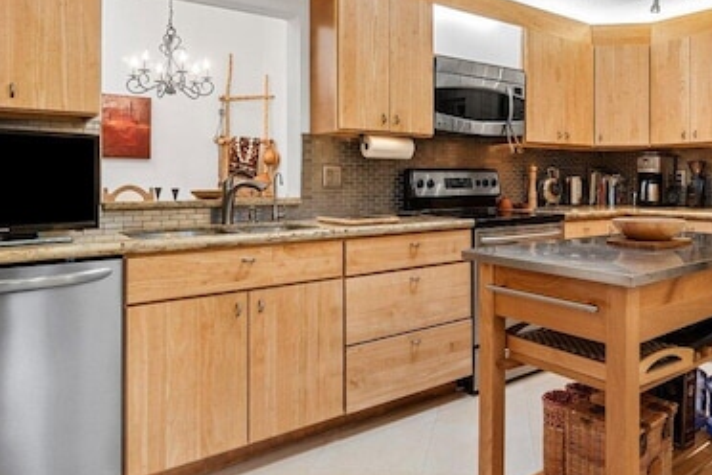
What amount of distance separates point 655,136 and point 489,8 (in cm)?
164

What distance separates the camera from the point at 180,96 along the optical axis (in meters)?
5.19

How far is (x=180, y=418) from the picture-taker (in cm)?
240

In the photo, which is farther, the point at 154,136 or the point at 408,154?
the point at 154,136

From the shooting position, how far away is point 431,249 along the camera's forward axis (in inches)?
118

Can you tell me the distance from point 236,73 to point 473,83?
247 centimetres

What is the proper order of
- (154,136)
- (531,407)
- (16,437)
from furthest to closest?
1. (154,136)
2. (531,407)
3. (16,437)

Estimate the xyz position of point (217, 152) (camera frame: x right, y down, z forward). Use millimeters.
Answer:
(-1222, -795, 5437)

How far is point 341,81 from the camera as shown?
3057mm

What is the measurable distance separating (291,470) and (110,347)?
884 millimetres

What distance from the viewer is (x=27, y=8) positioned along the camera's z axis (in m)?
2.32

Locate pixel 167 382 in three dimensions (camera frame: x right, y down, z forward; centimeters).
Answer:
(-68, 53, 236)

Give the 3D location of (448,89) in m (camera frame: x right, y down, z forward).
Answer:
(0.58, -0.92, 3.43)

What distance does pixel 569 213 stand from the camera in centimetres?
361

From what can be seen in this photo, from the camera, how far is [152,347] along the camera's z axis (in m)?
2.32

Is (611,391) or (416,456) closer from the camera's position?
(611,391)

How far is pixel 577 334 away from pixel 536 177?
2.87 meters

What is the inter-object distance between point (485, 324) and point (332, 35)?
6.17 feet

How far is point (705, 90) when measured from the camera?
3671 mm

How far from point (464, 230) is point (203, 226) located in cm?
134

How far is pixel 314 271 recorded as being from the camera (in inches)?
104

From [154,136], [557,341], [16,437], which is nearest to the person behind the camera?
[557,341]

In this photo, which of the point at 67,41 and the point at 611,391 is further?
the point at 67,41
